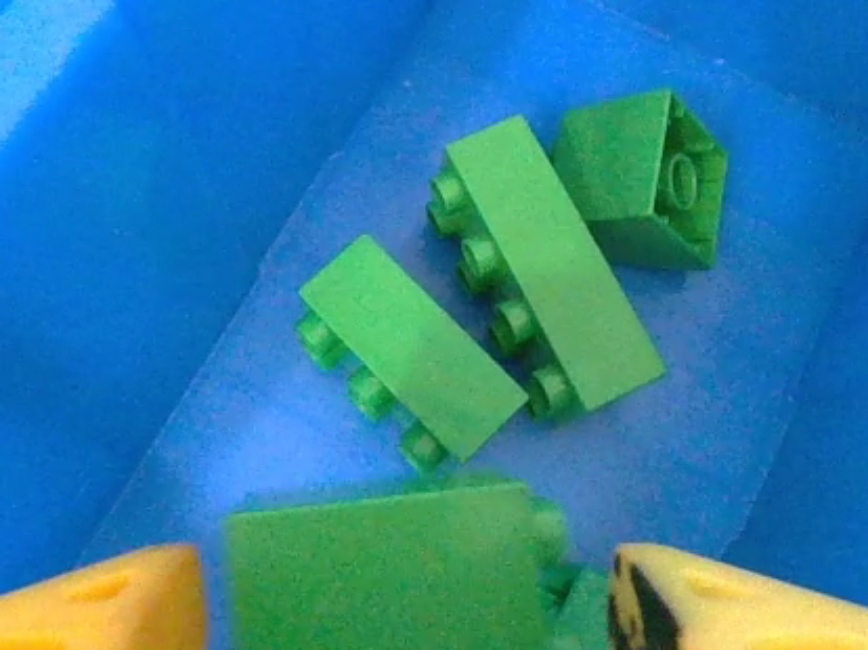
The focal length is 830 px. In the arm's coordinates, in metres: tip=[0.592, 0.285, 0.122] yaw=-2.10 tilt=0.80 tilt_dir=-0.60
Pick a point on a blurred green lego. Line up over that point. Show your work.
Blurred green lego: pixel (386, 642)
Where the gripper would land: (406, 590)
Error right in the image ≈ -0.002 m
Error up in the image ≈ -0.005 m
Image right, in the arm's axes = (cos(yaw), sin(yaw)) = (cos(-2.10), sin(-2.10)) = (-0.505, -0.863)
Image up, in the arm's axes = (-sin(yaw), cos(yaw)) = (0.863, -0.505)
Move = error right * image right + error up * image up = -0.002 * (-0.505, -0.863) + (-0.005) * (0.863, -0.505) = (-0.003, 0.004) m
New position = tip + move = (0.592, 0.285) + (-0.003, 0.004) = (0.589, 0.289) m
Length of the move = sqrt((-0.003)^2 + 0.004^2) = 0.005 m
Lined up to begin with (within 0.02 m)? 0.005 < 0.02, so yes
